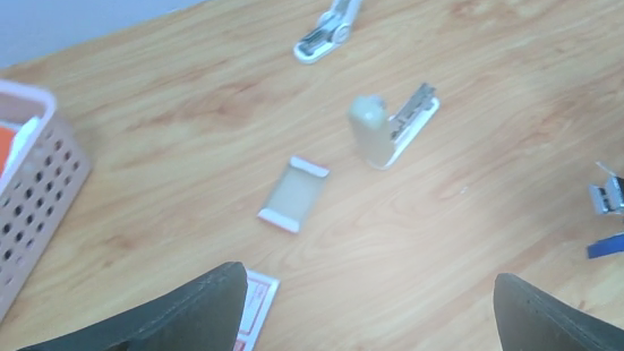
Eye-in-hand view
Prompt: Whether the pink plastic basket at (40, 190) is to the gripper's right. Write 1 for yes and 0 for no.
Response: 0

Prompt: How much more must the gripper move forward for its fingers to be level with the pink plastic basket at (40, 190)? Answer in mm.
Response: 150

